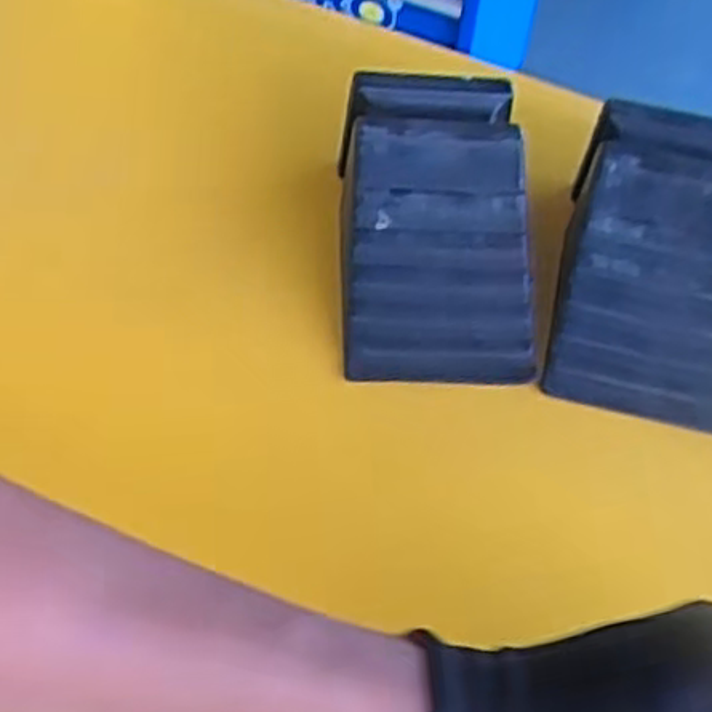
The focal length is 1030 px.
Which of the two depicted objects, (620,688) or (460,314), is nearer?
(620,688)

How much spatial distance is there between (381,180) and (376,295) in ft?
0.203

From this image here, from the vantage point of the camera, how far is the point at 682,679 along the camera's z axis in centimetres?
31.8

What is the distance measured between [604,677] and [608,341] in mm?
233

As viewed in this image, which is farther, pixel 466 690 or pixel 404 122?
pixel 404 122

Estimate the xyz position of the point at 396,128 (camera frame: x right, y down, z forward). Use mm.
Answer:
(22, -122, 549)

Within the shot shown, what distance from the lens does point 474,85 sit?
585 millimetres

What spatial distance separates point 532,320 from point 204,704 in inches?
11.09

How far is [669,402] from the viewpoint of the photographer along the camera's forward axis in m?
0.521

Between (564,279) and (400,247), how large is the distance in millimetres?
90

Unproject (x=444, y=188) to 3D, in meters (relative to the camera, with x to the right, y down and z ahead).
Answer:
(0.047, -0.090, 0.545)

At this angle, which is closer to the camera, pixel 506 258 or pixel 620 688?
pixel 620 688

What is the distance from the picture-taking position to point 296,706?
0.328 metres

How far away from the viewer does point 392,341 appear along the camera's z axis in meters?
0.524

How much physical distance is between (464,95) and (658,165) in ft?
0.374

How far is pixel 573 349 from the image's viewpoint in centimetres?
53.0

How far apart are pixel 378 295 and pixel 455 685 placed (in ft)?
0.776

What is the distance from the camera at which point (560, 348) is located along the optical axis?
1.736ft

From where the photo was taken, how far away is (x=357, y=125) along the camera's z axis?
0.554 m

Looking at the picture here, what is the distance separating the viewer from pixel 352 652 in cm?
33.6

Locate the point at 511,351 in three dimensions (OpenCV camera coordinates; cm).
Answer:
(8.0, -0.3, 52.8)
